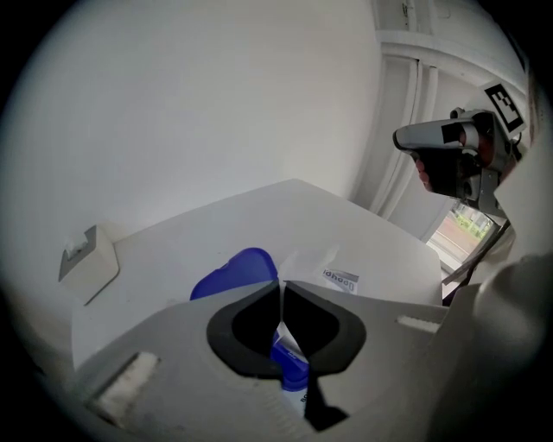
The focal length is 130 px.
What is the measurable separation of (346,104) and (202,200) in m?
0.847

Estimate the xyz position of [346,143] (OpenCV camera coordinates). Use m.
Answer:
(0.463, -0.501, 0.740)

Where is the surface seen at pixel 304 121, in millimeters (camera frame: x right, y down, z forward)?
(101, -364, 415)

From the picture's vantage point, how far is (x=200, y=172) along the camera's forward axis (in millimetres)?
278

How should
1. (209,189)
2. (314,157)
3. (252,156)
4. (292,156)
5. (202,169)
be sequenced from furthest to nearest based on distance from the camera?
(314,157)
(292,156)
(252,156)
(209,189)
(202,169)

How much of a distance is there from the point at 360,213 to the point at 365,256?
0.177 meters

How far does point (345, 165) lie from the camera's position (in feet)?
2.911

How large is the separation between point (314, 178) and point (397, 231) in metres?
0.472

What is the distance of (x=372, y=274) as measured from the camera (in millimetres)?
205

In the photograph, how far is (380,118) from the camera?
95.8cm

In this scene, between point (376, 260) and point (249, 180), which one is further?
point (249, 180)

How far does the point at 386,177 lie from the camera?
1.096m

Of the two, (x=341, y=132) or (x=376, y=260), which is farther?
(x=341, y=132)

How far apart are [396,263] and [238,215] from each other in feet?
1.274

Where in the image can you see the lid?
[232,275]

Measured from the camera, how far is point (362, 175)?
1399 millimetres

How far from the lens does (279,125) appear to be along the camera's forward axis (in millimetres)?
360

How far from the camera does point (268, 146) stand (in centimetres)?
37.7
